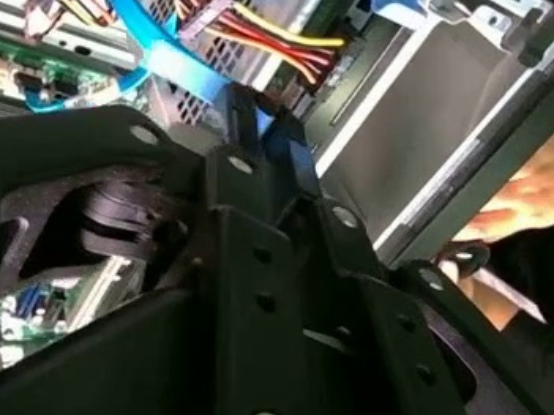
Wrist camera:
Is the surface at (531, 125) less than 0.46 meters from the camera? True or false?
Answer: True
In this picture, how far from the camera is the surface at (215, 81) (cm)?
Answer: 15.9 centimeters
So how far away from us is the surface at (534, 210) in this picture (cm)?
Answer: 50.2 centimeters
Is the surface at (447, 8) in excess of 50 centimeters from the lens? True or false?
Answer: False
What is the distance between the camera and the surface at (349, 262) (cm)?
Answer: 11.7 centimeters
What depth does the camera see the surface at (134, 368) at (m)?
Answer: 0.074 meters
